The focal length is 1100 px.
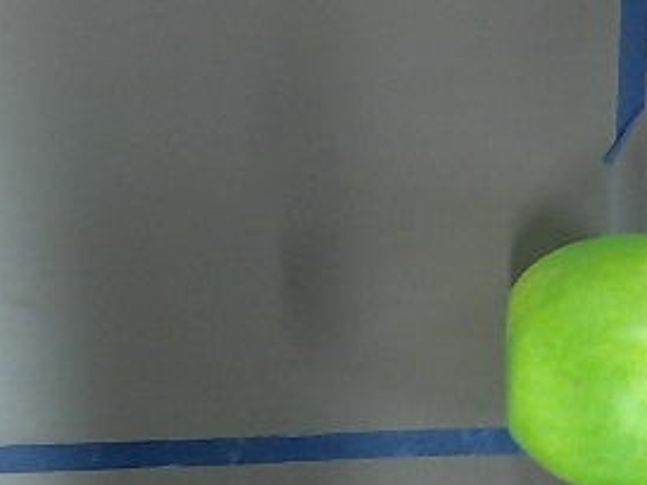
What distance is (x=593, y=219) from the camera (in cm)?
39.3

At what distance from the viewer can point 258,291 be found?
1.240 ft

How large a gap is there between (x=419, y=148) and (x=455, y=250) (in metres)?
0.038

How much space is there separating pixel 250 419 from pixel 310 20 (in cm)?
13.9

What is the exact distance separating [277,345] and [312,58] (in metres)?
0.099

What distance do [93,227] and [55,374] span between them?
0.053 m

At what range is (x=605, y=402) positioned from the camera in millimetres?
334

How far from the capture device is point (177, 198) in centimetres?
36.8

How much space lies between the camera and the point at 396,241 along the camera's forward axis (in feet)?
1.255

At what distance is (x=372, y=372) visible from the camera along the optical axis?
39.0cm

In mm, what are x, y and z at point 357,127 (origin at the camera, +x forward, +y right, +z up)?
(374, 11, 39)

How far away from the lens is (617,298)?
1.099ft

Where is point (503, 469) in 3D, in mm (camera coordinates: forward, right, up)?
(404, 63, -80)

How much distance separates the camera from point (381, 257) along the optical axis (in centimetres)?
38.3

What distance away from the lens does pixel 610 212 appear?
39.3 centimetres

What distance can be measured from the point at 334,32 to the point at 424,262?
0.085 m

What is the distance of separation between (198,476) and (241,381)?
0.037 m

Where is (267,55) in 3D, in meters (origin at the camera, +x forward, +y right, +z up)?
(0.364, -0.019, 0.062)
